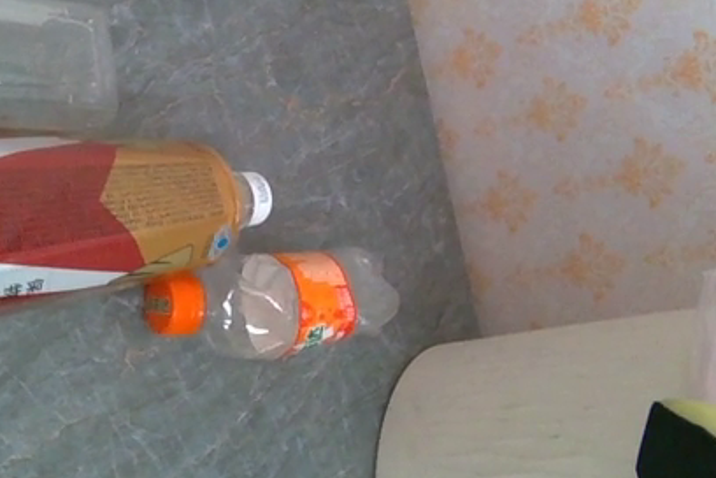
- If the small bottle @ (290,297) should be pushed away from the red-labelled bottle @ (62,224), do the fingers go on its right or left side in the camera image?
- left
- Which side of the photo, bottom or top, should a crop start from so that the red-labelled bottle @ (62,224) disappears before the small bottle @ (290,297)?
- top
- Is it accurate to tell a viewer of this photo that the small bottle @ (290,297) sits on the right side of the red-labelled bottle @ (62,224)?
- yes
